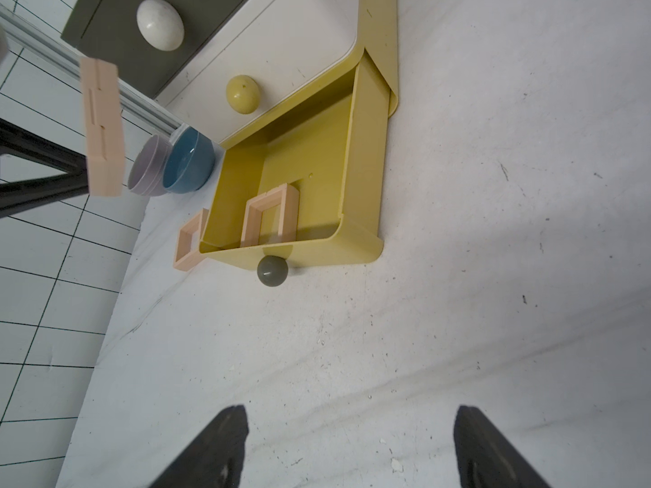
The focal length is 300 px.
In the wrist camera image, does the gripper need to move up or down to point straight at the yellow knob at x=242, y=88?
To be aimed dead at the yellow knob at x=242, y=88, I should move in my camera view up.
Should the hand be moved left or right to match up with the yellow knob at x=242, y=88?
For alignment with the yellow knob at x=242, y=88, the direction of travel is left.
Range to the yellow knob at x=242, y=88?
The depth of the yellow knob at x=242, y=88 is 25.6 centimetres.
